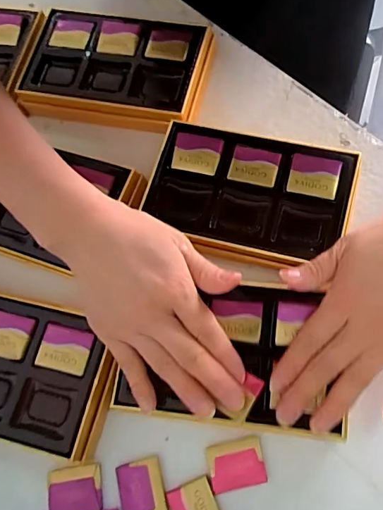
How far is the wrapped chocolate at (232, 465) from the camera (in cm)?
29.8
